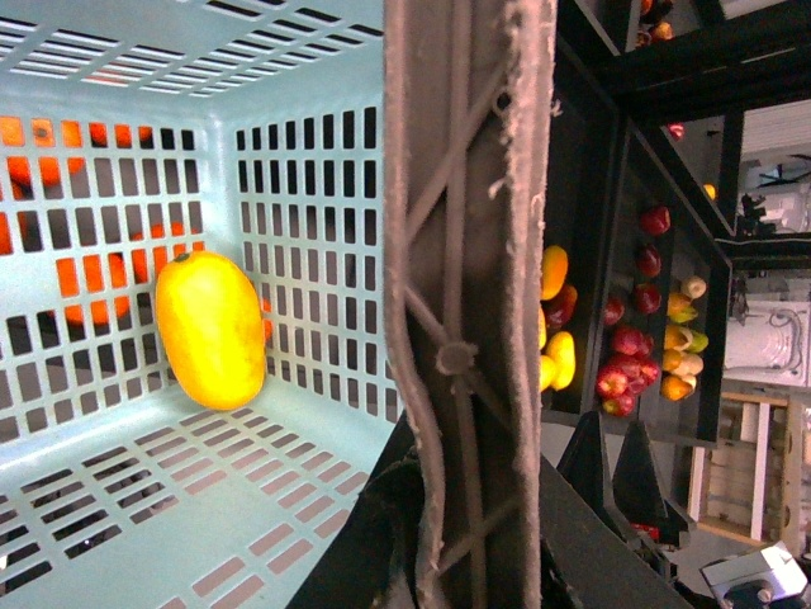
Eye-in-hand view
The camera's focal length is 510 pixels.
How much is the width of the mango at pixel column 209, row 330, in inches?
2.5in
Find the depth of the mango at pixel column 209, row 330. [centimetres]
29.9cm
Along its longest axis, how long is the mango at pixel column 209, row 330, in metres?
0.100m
